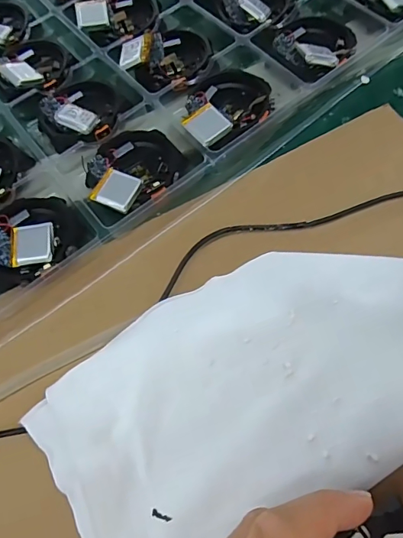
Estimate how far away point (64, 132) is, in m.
0.258
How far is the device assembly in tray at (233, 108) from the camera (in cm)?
26.3
